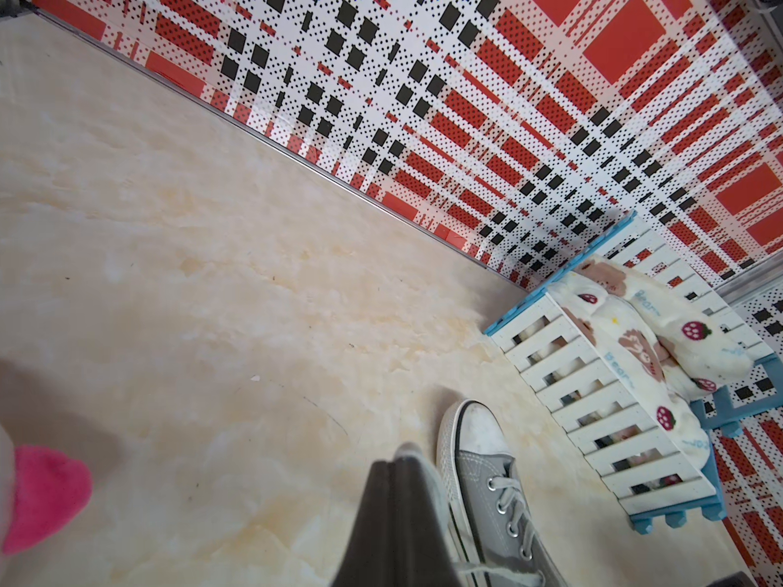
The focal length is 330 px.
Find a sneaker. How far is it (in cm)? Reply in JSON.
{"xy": [493, 533], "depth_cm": 26.2}
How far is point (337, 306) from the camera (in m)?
0.356
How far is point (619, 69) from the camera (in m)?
0.450
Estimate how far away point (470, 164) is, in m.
0.549
